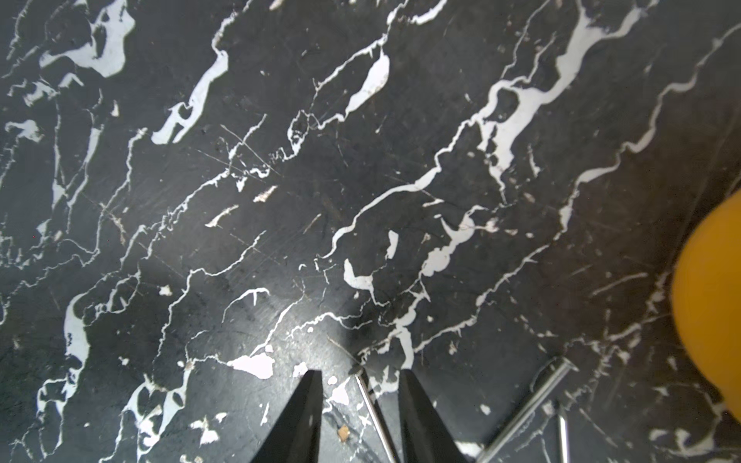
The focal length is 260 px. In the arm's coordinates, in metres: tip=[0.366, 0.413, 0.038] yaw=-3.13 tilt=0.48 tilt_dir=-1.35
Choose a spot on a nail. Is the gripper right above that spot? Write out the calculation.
Nail: pixel (373, 409)
Going straight down, the gripper lands at: (366, 354)
Offset right in the image ~ 0.004 m
Offset up in the image ~ -0.023 m
Image right, in the arm's axes = (cos(yaw), sin(yaw)) = (cos(-3.13), sin(-3.13)) = (-1.000, -0.012)
Image up, in the arm's axes = (-sin(yaw), cos(yaw)) = (0.012, -1.000)
Move = offset right * image right + offset up * image up = 0.004 * (-1.000, -0.012) + (-0.023) * (0.012, -1.000) = (-0.004, 0.023) m
New position = tip + move = (0.366, 0.413) + (-0.004, 0.023) = (0.362, 0.436) m
Length of the move = sqrt((-0.004)**2 + 0.023**2) = 0.023 m
Lined up (within 0.02 m)? 0.023 >= 0.02, so no
